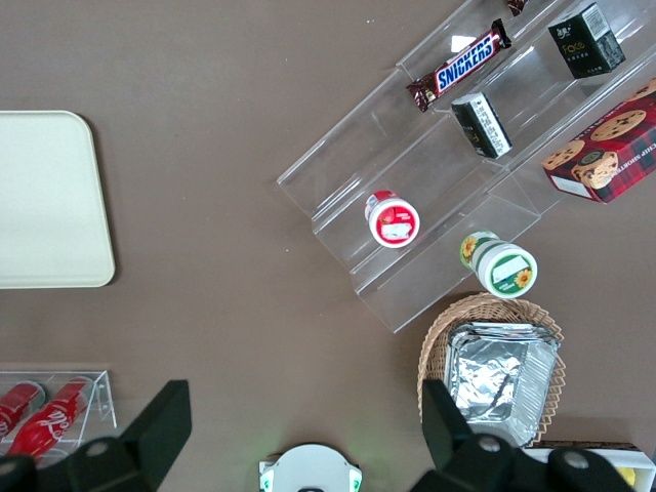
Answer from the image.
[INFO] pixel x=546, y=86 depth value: 56 cm.
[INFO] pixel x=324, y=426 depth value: 72 cm.
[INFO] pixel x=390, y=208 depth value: 39 cm.
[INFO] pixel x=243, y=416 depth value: 71 cm.
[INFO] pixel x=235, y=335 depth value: 67 cm.
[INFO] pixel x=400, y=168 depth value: 59 cm.
